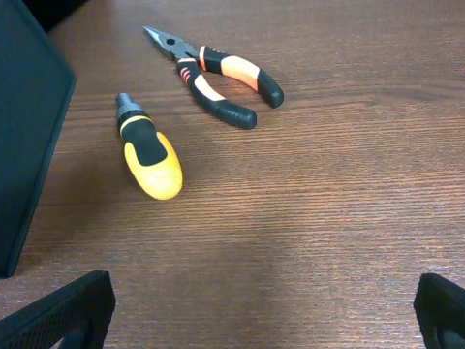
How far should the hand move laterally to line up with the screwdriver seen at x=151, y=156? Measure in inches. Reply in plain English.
To be in line with the screwdriver seen at x=151, y=156, the fingertips should slide 2.8in left.
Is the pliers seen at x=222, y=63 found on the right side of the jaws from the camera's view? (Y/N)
N
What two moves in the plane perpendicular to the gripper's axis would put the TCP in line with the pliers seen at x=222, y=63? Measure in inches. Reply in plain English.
In the gripper's frame, pointing the fingers straight at the pliers seen at x=222, y=63 calls for a shift of 1.4in left and 1.8in up.
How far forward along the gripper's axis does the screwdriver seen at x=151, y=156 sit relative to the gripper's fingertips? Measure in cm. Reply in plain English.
Measured along the approach axis, the fingertips are short of the screwdriver seen at x=151, y=156 by 11.0cm.
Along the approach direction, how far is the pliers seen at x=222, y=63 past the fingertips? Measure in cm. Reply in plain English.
Depth-wise, along the approach, the pliers seen at x=222, y=63 lies in front of the fingers by 20.2cm.
